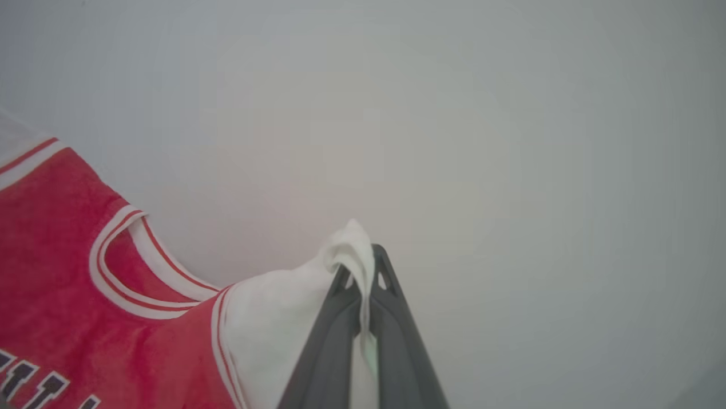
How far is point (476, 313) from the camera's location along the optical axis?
0.32 meters

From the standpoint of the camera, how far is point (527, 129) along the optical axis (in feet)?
0.82

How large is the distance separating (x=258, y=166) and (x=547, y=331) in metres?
0.37

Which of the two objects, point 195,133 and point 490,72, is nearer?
point 490,72

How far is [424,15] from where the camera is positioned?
25.7cm

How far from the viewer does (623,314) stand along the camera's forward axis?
275 mm

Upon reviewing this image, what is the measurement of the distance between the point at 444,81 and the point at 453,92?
0.044ft

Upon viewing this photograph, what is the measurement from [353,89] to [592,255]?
0.903 ft

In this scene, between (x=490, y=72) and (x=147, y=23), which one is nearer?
(x=490, y=72)

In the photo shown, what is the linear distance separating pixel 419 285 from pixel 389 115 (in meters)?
0.19

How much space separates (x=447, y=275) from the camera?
0.32 metres

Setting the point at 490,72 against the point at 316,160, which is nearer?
the point at 490,72

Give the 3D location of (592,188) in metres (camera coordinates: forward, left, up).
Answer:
(0.246, -0.201, 0.014)

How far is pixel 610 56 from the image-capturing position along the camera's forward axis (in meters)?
0.23

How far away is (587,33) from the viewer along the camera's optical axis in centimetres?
23.4

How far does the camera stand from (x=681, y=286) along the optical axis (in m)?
0.25

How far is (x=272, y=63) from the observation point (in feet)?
0.96

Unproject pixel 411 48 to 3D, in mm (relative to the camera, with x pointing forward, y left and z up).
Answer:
(266, -45, 147)

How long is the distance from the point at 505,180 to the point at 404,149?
3.76 inches

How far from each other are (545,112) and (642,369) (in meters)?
0.29

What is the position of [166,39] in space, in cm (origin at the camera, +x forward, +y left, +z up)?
(31.2, 22.2, 18.6)
